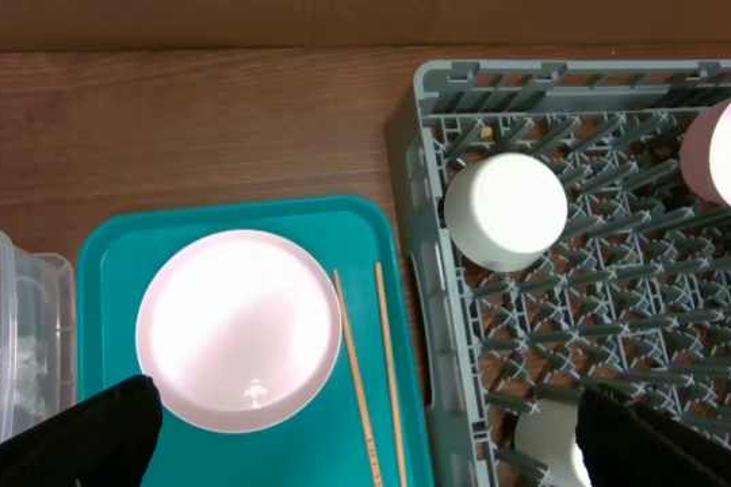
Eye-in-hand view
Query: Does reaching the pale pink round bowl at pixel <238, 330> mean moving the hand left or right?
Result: left
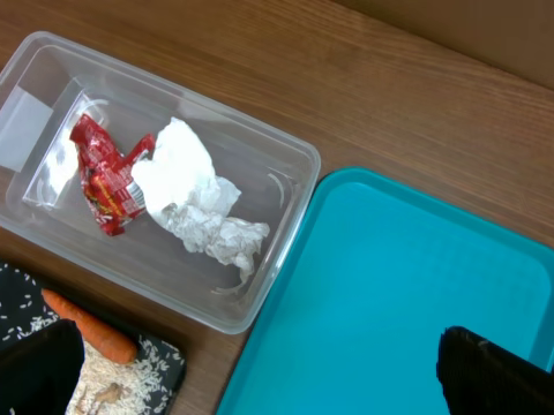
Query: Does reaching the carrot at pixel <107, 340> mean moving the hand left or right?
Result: left
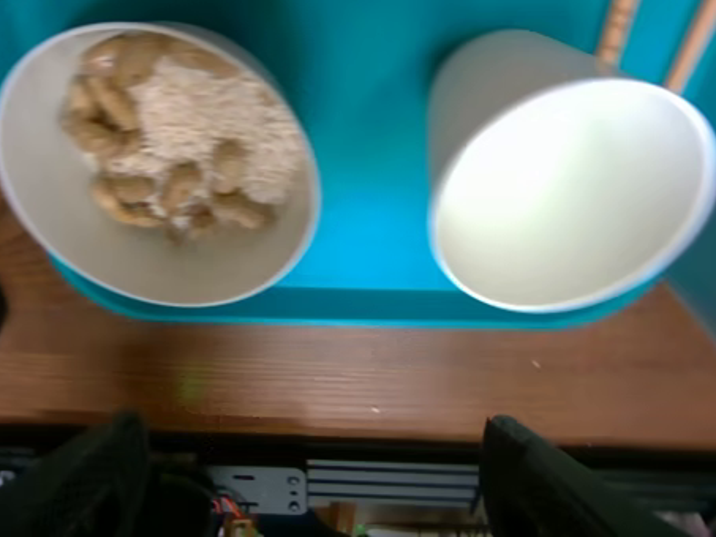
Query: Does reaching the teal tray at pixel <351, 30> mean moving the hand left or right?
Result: right
